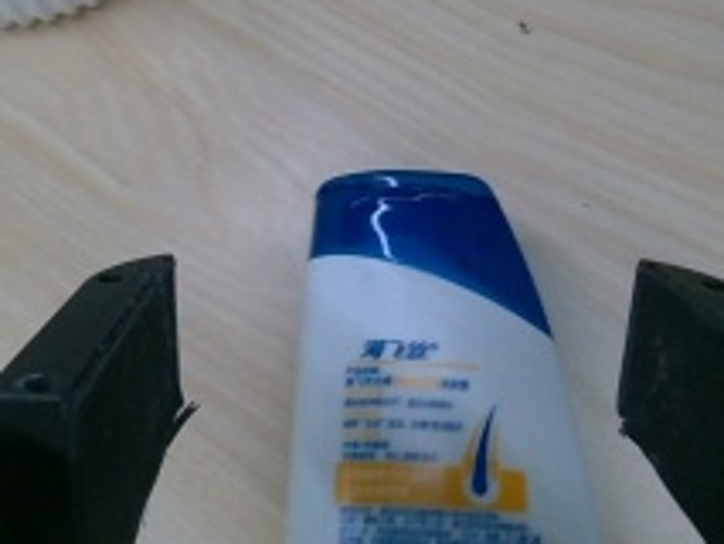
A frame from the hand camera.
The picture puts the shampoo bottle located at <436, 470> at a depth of 13.4 cm.
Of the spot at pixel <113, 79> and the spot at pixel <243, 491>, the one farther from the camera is the spot at pixel <113, 79>.
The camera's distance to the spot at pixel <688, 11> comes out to 22.1 cm.
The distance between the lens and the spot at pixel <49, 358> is 7.1 cm.
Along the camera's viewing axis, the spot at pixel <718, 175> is 19.8 cm out.
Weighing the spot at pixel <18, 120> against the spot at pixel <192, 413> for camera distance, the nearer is the spot at pixel <192, 413>.
